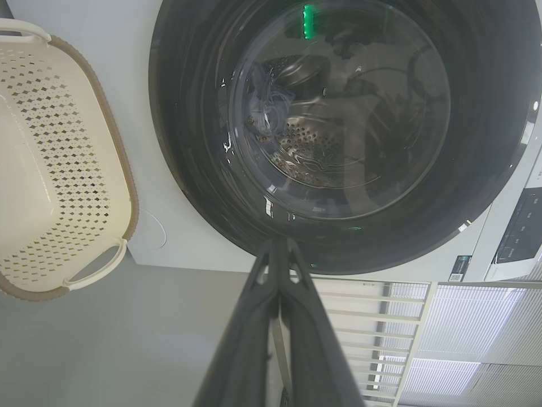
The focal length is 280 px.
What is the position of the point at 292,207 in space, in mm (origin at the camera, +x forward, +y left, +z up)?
(442, -35, -7)

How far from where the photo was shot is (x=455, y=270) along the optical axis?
0.44 m

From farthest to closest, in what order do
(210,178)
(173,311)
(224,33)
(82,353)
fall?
(173,311) > (82,353) > (210,178) > (224,33)

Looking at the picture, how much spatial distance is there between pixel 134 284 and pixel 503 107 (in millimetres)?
741

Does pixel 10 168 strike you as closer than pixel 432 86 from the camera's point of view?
No

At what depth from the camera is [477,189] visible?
0.32 m

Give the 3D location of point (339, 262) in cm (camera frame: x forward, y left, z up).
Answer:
(42.4, -10.5, -9.0)

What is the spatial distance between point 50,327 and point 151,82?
1.410 feet

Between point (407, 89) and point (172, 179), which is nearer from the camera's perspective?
point (407, 89)

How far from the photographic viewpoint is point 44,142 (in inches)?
17.47

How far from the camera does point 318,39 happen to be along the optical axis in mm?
340

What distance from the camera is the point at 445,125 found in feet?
1.10

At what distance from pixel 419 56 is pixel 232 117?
249mm

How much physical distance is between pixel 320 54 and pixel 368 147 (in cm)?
14.3

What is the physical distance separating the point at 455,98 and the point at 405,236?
0.19 meters

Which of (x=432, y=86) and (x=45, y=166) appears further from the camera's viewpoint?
(x=45, y=166)

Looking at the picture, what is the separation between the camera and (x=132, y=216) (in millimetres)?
466

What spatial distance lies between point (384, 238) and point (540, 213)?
8.52 inches

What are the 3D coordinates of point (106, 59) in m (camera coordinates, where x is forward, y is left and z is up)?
(0.391, 0.229, 0.202)

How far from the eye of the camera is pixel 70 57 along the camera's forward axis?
0.36 meters

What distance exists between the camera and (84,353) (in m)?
0.53

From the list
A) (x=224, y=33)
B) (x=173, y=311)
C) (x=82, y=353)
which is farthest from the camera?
(x=173, y=311)

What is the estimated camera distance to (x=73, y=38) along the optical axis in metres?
0.38
